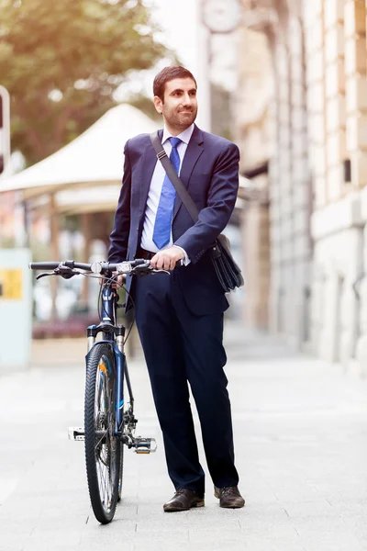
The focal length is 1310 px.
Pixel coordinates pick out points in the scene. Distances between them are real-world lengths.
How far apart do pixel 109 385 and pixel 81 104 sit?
81.2 feet

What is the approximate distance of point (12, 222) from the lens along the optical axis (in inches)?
2618

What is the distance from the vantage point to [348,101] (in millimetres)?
15898

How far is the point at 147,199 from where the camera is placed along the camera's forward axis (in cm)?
611

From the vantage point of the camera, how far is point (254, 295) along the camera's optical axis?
35.0 metres

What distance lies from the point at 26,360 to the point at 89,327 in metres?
11.5

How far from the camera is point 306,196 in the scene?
22.3 meters

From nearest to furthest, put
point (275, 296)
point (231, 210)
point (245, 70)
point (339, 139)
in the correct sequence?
1. point (231, 210)
2. point (339, 139)
3. point (275, 296)
4. point (245, 70)

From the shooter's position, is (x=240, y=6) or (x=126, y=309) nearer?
(x=126, y=309)

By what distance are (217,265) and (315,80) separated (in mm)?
13026

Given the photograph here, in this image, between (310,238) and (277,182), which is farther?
(277,182)

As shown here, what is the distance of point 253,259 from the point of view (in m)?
35.5

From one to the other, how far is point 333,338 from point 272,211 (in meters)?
11.4

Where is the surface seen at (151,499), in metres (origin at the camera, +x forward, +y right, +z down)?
(6.46, -0.16, 1.10)

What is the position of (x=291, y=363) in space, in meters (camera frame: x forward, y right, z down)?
(17.73, 1.46, 1.19)

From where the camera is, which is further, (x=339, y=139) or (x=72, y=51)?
(x=72, y=51)

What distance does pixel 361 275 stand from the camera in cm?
1516

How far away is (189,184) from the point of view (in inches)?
238

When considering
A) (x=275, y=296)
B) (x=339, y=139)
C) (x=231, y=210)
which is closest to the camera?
(x=231, y=210)

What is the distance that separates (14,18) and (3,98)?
1299 centimetres

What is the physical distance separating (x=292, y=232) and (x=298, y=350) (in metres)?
3.62

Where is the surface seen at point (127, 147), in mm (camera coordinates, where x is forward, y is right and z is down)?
(6230, -264, -609)

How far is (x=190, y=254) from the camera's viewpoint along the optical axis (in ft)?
19.1
